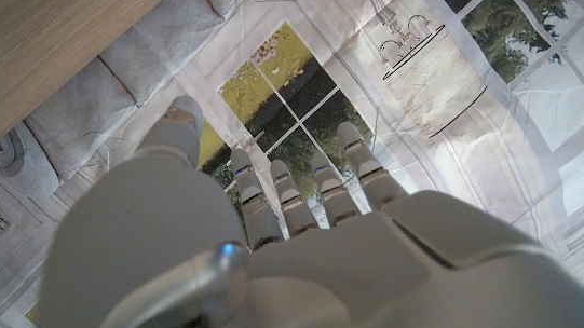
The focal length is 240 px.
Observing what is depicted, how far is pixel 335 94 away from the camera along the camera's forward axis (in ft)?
1.219

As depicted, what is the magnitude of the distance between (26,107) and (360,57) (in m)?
0.503

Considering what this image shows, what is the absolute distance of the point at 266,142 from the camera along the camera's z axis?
1.284ft

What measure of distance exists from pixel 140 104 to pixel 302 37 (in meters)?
0.277

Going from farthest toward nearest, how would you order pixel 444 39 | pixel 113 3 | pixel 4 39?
1. pixel 444 39
2. pixel 113 3
3. pixel 4 39

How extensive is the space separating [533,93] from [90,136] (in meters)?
0.694

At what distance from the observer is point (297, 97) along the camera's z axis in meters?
0.380

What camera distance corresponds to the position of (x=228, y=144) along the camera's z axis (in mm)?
399

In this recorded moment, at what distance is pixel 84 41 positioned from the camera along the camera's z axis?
0.322m

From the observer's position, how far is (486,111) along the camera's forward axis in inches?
14.84

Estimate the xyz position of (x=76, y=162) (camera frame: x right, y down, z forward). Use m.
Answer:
(-0.370, -0.002, 0.389)

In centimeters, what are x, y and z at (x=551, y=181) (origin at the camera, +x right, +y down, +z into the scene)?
(40.5, 2.7, 40.5)

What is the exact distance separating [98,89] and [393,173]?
0.483m

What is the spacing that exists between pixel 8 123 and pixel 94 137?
10.9 centimetres

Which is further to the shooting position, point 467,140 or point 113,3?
point 467,140

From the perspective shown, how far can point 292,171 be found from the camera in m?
0.384

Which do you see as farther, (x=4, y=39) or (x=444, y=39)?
(x=444, y=39)

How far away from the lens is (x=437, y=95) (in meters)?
0.375

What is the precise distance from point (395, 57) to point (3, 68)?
1.660ft

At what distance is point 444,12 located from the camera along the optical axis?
0.374m

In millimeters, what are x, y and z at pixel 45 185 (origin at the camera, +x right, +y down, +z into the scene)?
(-428, 34, 389)

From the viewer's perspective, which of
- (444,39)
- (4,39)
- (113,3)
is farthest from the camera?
(444,39)
